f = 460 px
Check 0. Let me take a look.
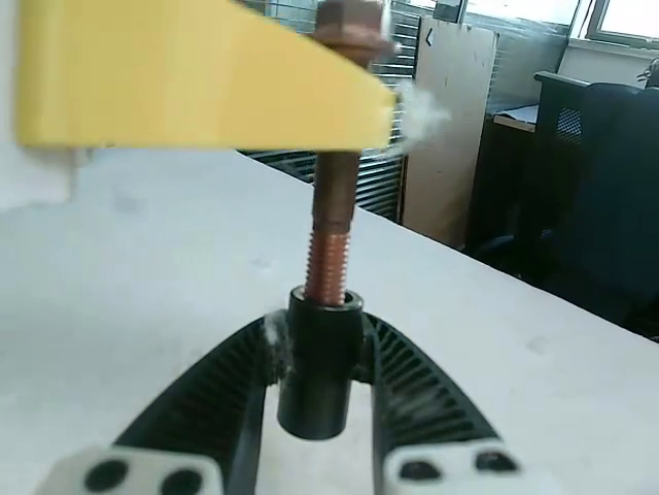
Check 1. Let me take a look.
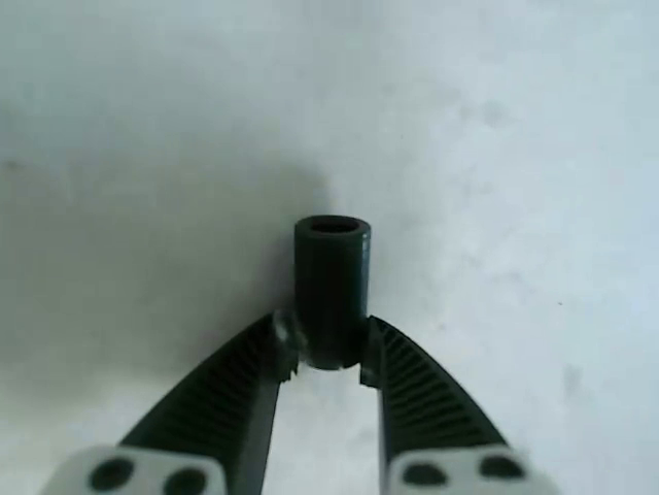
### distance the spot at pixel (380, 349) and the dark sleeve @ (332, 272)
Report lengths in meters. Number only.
0.022

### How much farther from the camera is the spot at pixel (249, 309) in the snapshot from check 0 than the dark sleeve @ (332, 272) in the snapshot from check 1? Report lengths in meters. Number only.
0.235

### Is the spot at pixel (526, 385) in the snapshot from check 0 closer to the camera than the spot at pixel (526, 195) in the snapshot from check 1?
No.

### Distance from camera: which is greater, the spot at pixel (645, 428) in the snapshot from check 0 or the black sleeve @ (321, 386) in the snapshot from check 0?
spot at pixel (645, 428) in the snapshot from check 0

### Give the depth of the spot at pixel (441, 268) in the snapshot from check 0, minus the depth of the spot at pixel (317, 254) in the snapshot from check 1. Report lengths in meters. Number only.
0.354

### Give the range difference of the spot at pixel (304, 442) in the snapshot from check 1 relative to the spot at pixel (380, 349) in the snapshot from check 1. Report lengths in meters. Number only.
0.038

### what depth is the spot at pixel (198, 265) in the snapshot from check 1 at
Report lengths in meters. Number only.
0.130

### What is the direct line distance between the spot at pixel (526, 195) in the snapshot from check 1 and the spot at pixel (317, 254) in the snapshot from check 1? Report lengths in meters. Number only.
0.083

